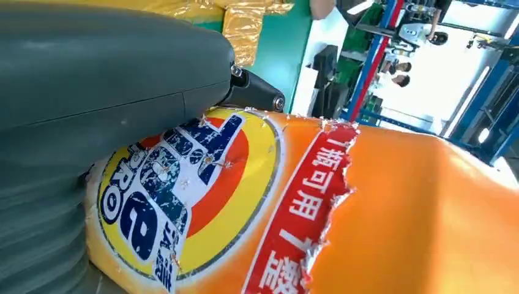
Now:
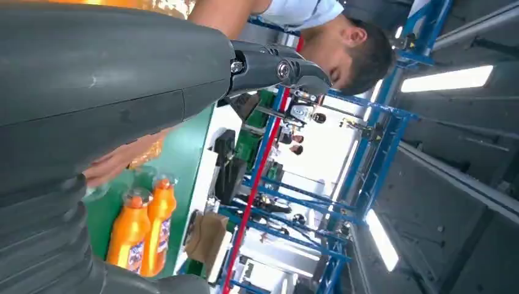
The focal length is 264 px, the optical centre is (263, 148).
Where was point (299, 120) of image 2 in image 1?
[410, 43]
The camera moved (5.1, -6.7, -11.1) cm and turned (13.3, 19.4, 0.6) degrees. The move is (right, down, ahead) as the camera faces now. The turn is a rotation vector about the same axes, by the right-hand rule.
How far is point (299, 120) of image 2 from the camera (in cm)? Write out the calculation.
In image 1: (410, 43)
Lens distortion: small
Without the rotation = (410, 43) rotated by (-13.3, -19.4, -0.6) degrees = (302, 116)
Shift in y = 116 − 120 = -4 px, too small to triangulate
Depth ≈ 385.9 cm
